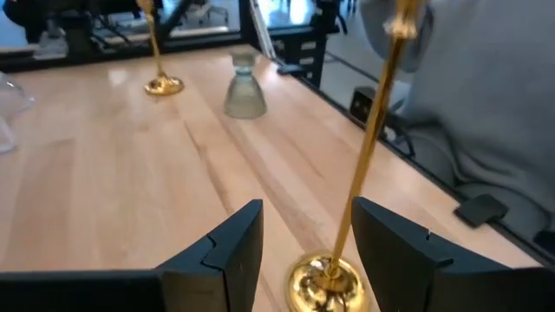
Tell me if the stem at [368, 148] is beyond 0.08 m from the camera. Write 1 for yes and 0 for no.
Answer: 1
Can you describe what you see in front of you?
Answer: I see a light wooden tabletop with shiny gold stands on round bases, one of them close to my black gripper fingers. Farther back there is a translucent glass-like object, and some clear items sit at the left edge. Beyond the table are dark frame parts, cables and a large grey surface.
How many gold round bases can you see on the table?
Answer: There are two gold round bases on the table.
For this image, determine the depth of the surface at [76, 152]. Give it in metres. Digits only.
Answer: 0.350
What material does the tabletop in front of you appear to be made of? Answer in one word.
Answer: Wood
